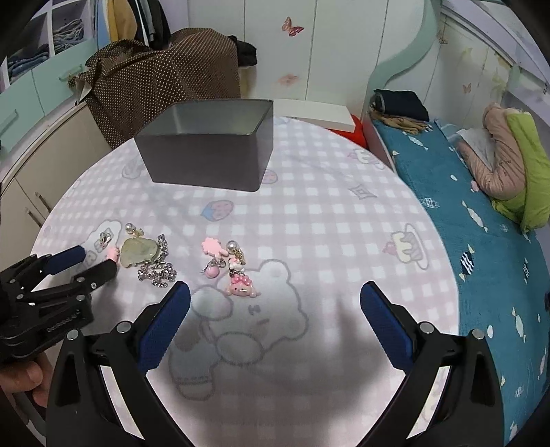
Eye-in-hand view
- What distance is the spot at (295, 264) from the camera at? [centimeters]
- 17.1 cm
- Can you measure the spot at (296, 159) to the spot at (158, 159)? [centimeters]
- 16.4 cm
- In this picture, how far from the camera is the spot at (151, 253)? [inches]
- 6.6 in
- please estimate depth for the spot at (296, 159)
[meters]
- 0.255 m
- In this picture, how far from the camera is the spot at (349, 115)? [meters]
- 1.049 m
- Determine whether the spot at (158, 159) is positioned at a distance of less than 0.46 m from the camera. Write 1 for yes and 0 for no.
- 1
